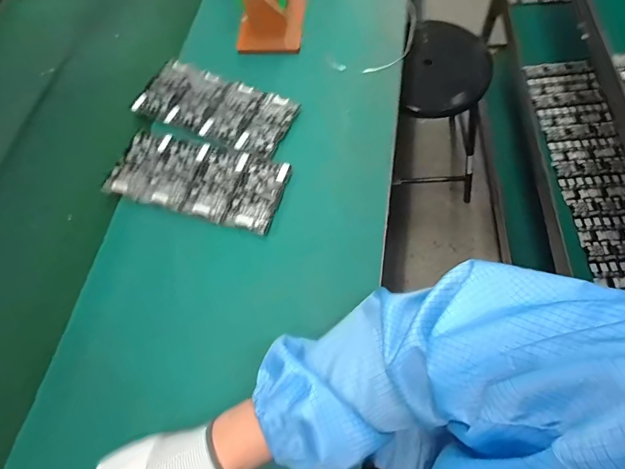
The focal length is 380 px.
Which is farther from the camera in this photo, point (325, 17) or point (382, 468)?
point (325, 17)

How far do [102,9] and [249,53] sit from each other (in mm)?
355

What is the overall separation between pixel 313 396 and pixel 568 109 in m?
0.90

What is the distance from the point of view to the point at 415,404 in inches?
13.01

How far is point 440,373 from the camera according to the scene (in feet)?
0.93

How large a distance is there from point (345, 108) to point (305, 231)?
18.6 cm

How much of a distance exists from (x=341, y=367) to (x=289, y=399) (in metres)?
0.05

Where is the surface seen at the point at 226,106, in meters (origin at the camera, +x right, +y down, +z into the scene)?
(-0.122, -0.183, 0.536)

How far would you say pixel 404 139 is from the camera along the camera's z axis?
1273 mm

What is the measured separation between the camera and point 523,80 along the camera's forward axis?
2.931 feet

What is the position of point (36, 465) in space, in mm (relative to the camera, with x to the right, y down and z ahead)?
(-265, 221, 394)

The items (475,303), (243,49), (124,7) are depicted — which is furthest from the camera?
(124,7)

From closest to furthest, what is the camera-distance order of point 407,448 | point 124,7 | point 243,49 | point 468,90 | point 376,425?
point 376,425, point 407,448, point 243,49, point 124,7, point 468,90

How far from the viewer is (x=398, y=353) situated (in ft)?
1.07

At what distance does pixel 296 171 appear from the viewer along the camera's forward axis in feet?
1.75

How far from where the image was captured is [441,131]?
1.31 metres

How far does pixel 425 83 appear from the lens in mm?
926

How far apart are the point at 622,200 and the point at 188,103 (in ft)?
2.81

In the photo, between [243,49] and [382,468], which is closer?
[382,468]

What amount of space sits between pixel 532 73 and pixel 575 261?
1.608 feet

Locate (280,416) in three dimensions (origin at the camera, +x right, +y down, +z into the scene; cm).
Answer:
(-2.6, 15.2, 32.8)

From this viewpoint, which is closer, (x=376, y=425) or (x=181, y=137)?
(x=376, y=425)

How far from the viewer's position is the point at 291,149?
52.9cm
